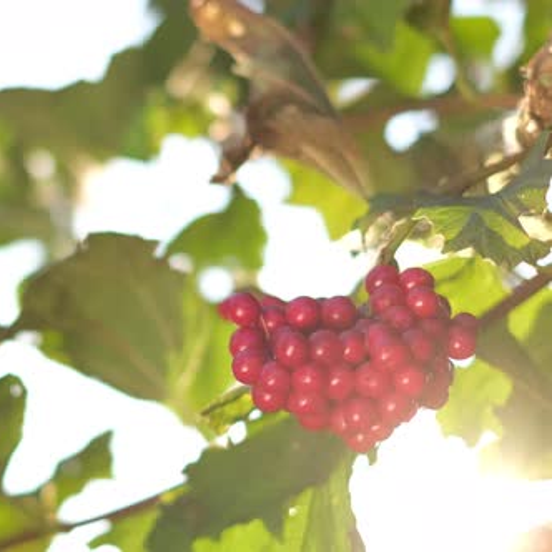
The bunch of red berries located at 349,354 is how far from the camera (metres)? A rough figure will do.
~0.48 m
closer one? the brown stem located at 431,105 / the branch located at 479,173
the branch
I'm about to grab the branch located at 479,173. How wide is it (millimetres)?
~3 mm
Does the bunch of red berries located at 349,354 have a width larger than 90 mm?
no
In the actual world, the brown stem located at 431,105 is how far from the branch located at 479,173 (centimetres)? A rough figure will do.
~13 cm
